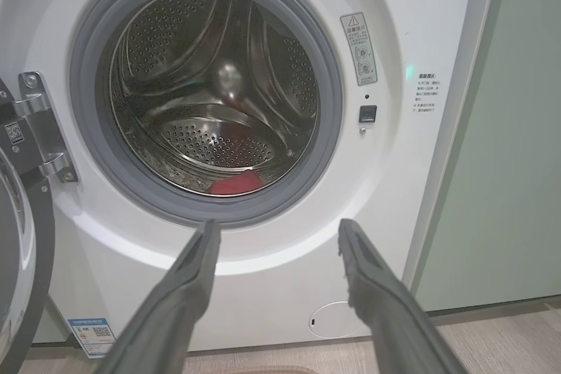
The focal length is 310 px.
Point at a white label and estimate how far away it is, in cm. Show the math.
Pixel: (355, 25)
Opposite edges: (351, 13), (369, 82)
Size in pixels = √((369 − 351)² + (82 − 13)²) = 71 px
Real size ≈ 8.0 cm
Distance from the camera = focal length × real size ÷ size in pixels = 310 × 8.0 ÷ 71 = 34.9 cm
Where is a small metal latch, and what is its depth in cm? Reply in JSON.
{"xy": [31, 109], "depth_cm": 33.9}
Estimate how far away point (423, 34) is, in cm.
33.9
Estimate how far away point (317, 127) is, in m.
0.409
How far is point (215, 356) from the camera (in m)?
0.621
